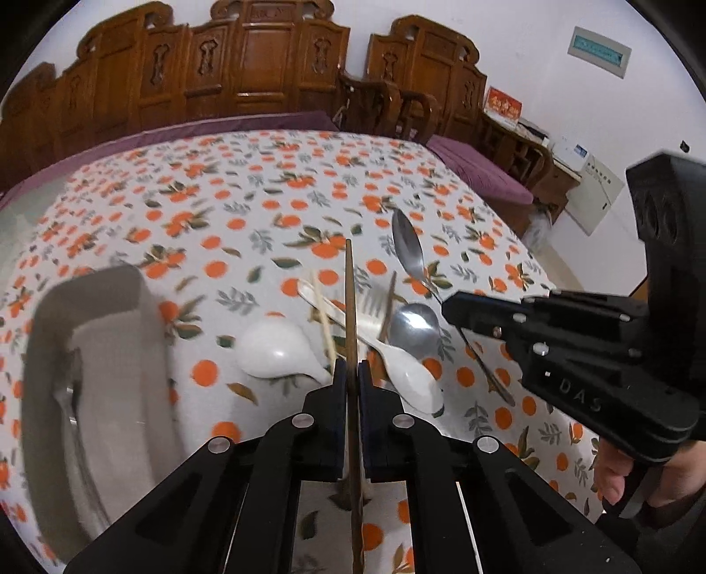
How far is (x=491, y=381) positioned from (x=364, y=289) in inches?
5.78

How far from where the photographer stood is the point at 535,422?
19.5 cm

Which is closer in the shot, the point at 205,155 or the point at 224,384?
the point at 224,384

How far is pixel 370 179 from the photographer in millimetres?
402

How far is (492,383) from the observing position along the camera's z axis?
215 millimetres

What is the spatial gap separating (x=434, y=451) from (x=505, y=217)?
3.768 ft

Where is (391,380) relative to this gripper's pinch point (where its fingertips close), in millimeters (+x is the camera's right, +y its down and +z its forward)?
(29, 24, 60)

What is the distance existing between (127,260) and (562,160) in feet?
6.403

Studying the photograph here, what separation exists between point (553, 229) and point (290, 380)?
185.6 cm

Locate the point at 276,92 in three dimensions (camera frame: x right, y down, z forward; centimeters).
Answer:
(-31.4, -86.2, 84.9)

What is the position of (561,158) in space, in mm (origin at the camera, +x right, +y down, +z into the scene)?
(1284, -875, 1124)

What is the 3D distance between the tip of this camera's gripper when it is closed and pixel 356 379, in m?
0.016

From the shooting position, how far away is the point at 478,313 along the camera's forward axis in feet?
0.436

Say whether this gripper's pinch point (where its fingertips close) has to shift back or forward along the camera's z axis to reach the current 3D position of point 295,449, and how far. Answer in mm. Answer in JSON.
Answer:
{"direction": "back", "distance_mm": 60}

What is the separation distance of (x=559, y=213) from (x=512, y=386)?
167.7cm

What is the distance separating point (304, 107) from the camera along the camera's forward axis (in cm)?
92.5

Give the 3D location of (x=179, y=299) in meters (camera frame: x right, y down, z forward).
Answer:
(-0.150, -0.001, 0.201)

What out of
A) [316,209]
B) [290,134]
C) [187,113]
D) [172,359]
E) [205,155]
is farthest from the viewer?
[187,113]

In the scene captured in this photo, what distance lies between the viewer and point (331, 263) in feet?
0.866

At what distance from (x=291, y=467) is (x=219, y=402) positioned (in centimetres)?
12.6

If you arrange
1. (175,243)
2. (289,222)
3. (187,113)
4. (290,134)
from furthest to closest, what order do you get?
(187,113) → (290,134) → (289,222) → (175,243)

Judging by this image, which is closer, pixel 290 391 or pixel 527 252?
pixel 290 391

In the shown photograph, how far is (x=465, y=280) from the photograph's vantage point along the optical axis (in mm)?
294

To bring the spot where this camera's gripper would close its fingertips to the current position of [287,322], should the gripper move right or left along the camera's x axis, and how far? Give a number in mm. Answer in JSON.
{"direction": "left", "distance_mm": 49}

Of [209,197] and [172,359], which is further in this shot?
[209,197]

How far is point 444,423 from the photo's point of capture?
18.5cm

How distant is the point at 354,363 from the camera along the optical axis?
0.123 m
